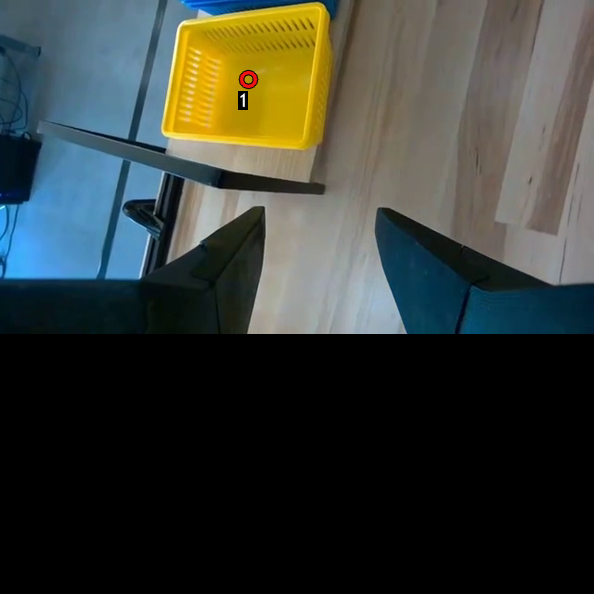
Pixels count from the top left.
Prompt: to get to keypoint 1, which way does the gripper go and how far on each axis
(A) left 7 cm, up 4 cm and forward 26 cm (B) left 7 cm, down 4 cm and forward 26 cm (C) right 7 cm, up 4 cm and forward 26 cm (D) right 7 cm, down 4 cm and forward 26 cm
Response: (A) left 7 cm, up 4 cm and forward 26 cm

